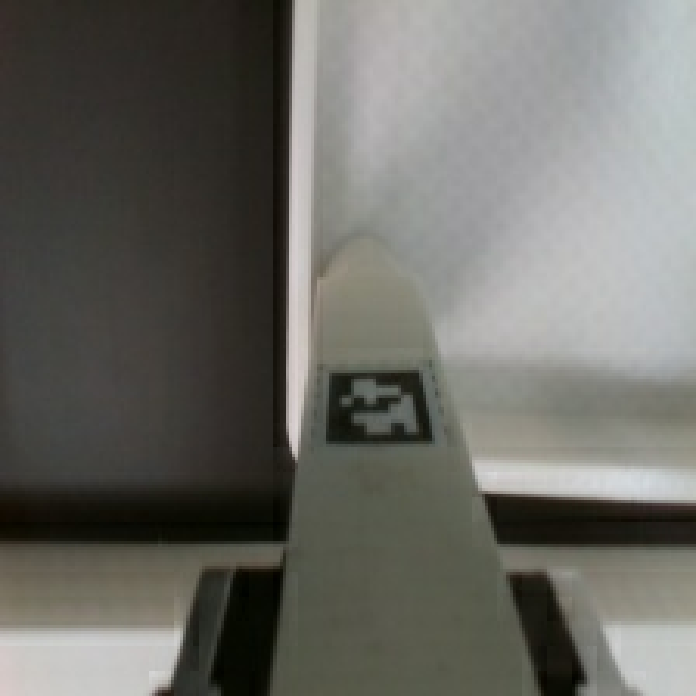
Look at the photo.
please estimate depth for the spot at pixel (x=150, y=616)
Spell it out. Seventeen centimetres
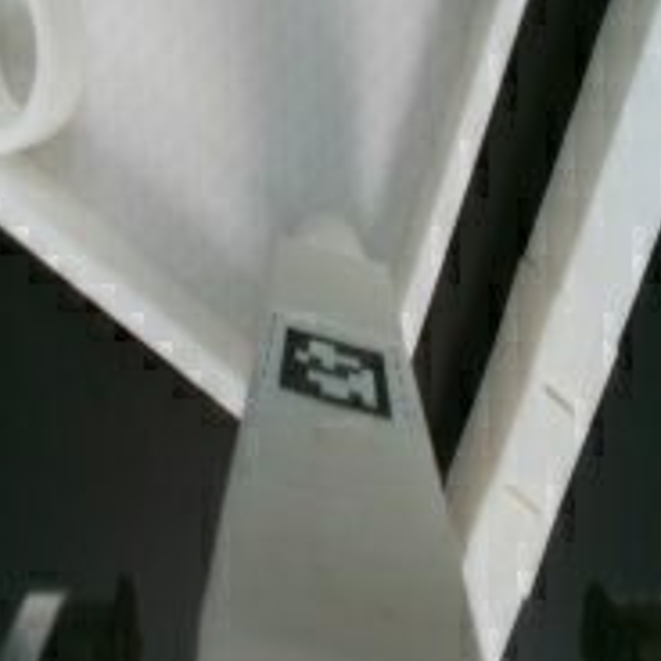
please estimate depth for the spot at pixel (x=73, y=8)
Spell it out. Seventeen centimetres
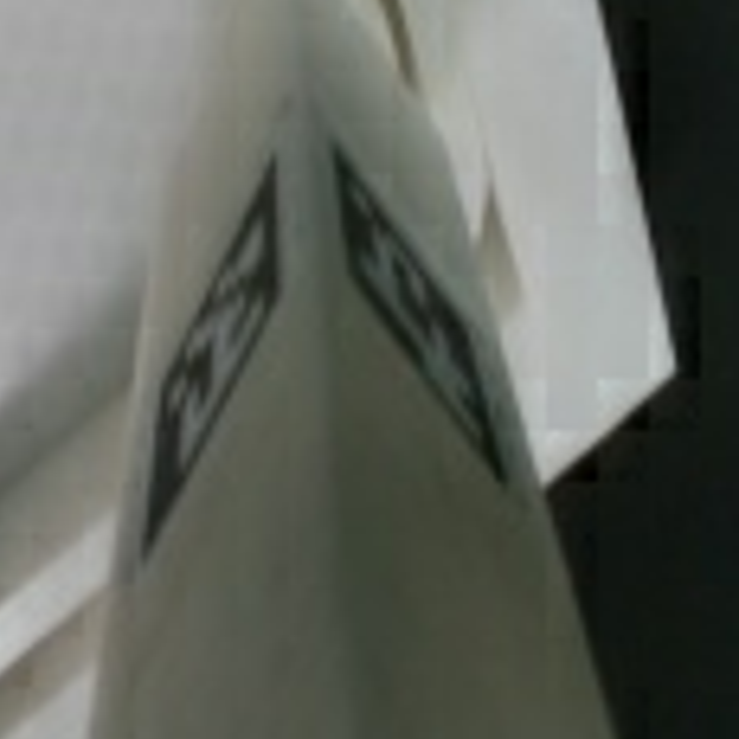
please estimate depth for the spot at pixel (x=414, y=722)
Spell it out. Six centimetres
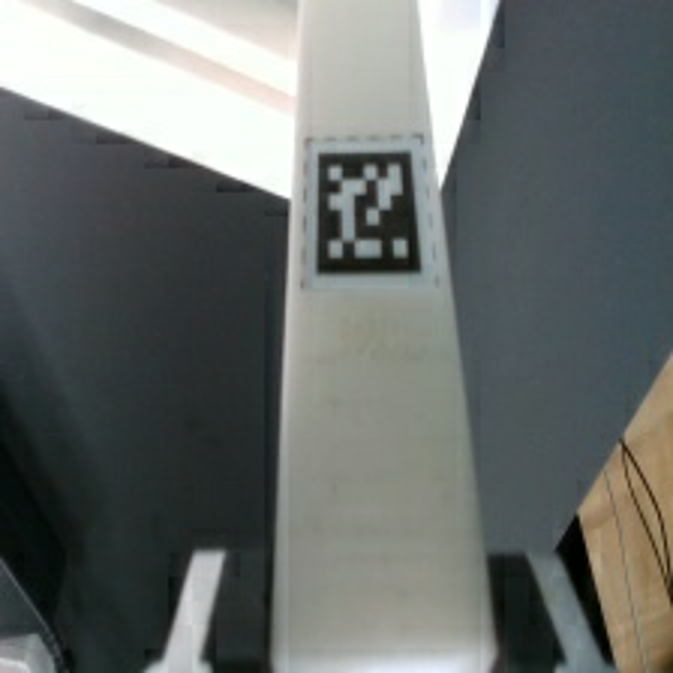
please estimate depth for the spot at pixel (x=4, y=455)
Spell it out. Twenty-nine centimetres
